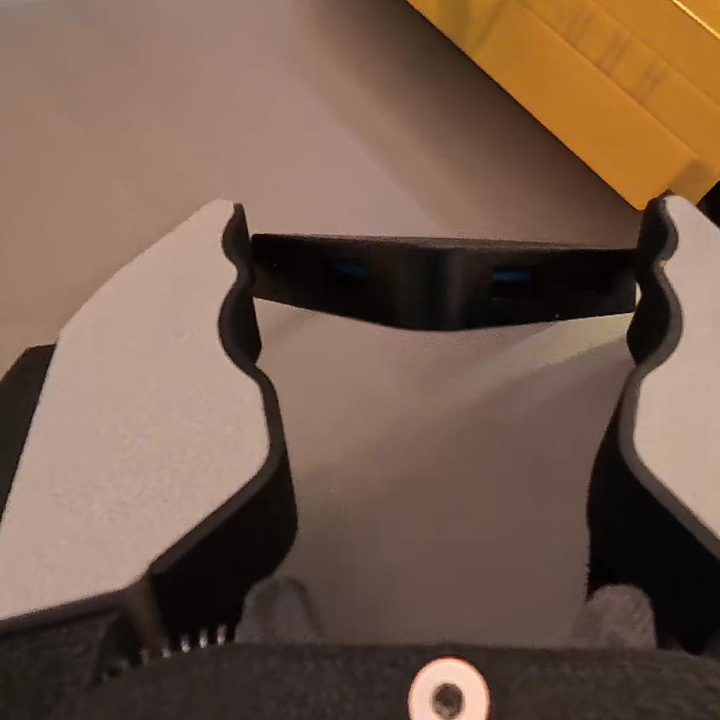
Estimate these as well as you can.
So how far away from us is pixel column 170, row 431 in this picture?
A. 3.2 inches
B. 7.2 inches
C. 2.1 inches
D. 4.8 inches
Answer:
A.
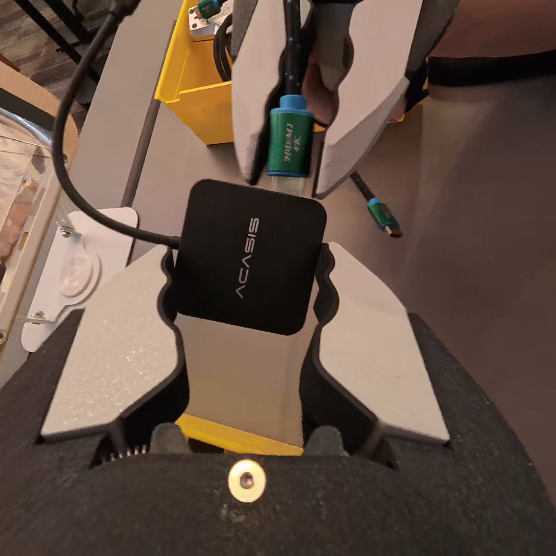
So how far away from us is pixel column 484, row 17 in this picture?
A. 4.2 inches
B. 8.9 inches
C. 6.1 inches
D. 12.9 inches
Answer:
B.
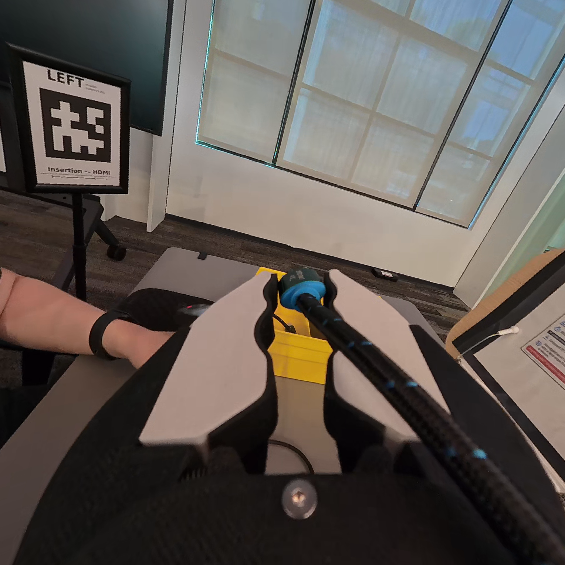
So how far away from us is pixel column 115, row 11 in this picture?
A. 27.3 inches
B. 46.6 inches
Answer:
B.
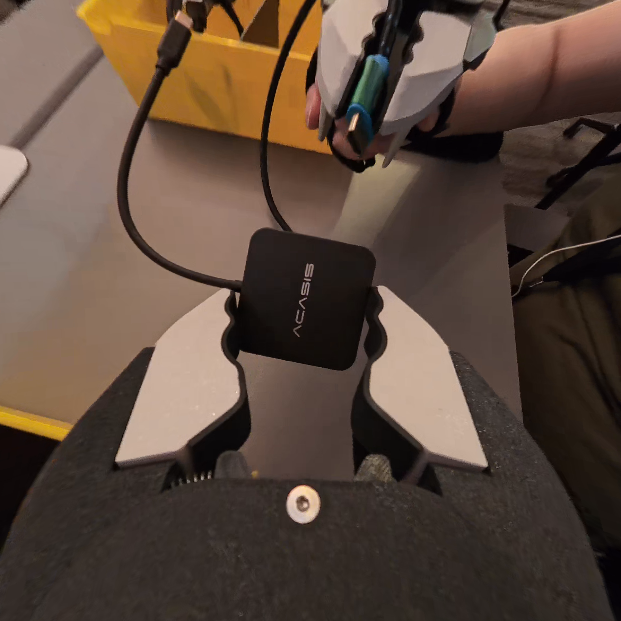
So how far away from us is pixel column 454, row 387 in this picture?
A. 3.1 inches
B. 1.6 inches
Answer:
A.
